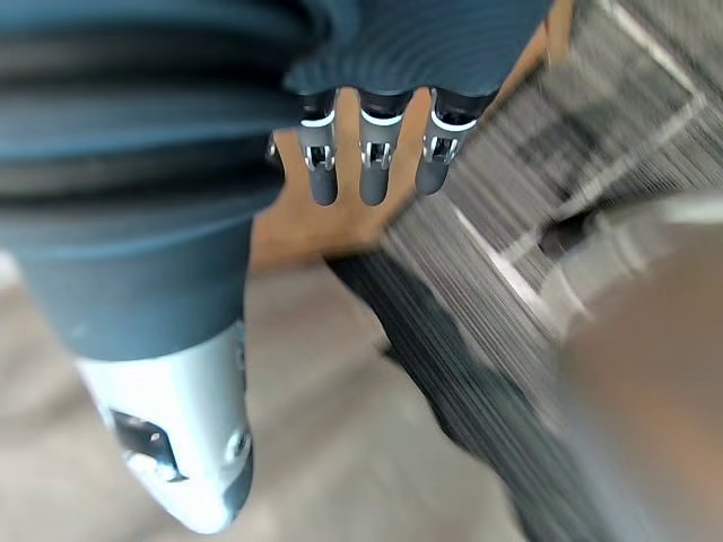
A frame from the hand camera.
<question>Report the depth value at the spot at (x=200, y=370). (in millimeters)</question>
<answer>It's about 72 mm away.</answer>
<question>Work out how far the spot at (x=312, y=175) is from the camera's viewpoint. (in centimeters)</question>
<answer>About 16.7 cm from the camera.</answer>
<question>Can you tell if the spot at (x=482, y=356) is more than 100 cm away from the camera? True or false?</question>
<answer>false</answer>
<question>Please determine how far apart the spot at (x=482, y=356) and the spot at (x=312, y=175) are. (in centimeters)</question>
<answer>The distance is about 61.6 cm.</answer>
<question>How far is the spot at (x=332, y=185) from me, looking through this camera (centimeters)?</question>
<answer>It's 17.8 cm away.</answer>
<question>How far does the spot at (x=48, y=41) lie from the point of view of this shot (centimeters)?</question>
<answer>It's 3.5 cm away.</answer>
